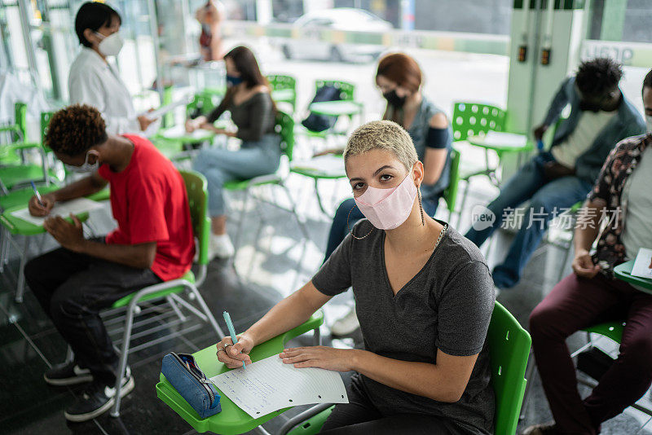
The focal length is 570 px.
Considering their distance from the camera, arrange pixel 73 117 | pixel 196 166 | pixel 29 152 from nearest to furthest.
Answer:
pixel 73 117
pixel 196 166
pixel 29 152

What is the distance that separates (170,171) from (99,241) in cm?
57

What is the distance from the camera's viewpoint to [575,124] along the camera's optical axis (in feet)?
10.9

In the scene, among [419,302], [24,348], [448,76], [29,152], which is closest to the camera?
[419,302]

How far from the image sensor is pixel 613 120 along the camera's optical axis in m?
3.13

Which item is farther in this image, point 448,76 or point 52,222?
point 448,76

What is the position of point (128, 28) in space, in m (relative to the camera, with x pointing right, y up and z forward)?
(-2.28, 2.19, 6.61)

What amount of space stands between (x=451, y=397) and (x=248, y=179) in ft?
9.05

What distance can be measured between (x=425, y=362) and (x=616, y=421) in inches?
51.7

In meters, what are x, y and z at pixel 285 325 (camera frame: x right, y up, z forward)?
(-0.11, -0.31, 1.63)

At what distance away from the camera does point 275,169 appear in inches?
157

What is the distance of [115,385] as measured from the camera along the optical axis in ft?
8.16

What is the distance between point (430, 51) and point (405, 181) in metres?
3.93

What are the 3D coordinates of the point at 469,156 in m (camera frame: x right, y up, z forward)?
(1.30, 0.55, 5.18)

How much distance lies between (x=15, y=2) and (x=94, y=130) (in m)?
4.91

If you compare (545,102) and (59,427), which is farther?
(545,102)

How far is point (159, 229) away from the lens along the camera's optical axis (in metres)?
2.29

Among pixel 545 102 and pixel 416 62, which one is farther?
pixel 545 102

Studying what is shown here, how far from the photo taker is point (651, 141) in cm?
227

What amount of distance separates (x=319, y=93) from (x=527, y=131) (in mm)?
1849

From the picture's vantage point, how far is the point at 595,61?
312 cm

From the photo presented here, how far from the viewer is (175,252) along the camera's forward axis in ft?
8.14

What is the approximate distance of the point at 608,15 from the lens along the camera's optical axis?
3.86 metres
